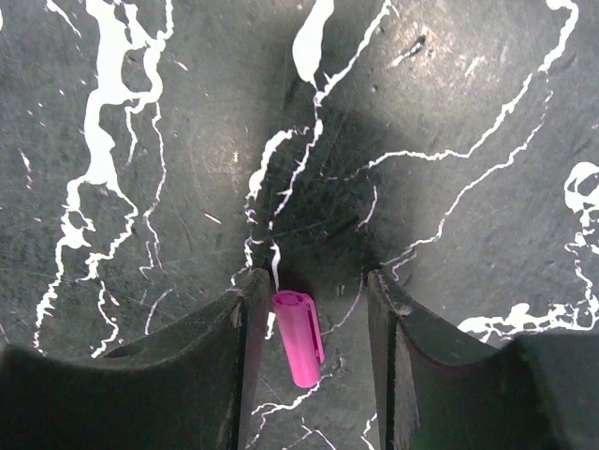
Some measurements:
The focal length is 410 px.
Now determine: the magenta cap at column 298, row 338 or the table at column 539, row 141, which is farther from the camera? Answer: The magenta cap.
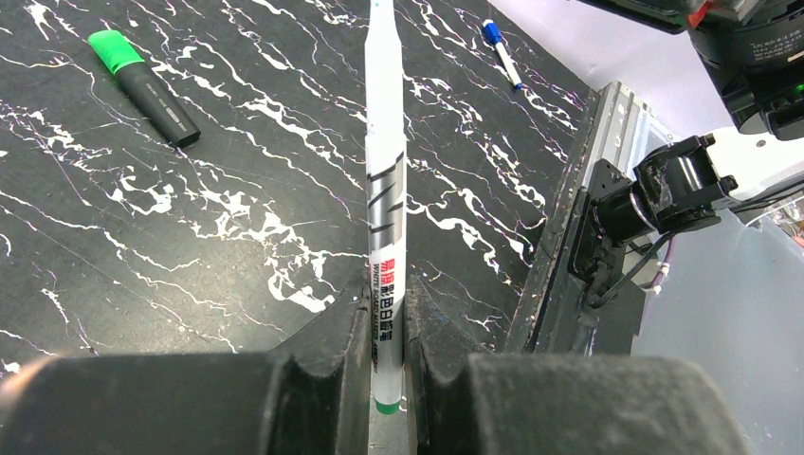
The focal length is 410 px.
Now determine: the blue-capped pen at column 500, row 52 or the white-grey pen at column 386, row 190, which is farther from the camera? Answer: The blue-capped pen.
